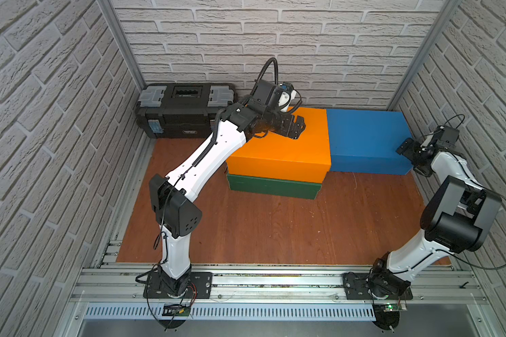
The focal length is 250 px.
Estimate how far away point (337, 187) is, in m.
0.976
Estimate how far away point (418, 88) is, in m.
1.048
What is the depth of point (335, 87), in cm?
116.5
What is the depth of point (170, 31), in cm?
95.0
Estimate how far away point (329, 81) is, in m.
1.143
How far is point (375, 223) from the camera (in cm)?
88.9
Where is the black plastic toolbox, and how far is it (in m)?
(162, 110), 0.990 m
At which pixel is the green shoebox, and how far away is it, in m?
(240, 183), 0.896 m
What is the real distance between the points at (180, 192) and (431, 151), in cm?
67.2
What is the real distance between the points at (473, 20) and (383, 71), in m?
0.351
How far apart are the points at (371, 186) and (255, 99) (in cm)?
66.1
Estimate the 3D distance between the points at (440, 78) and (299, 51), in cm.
53.8
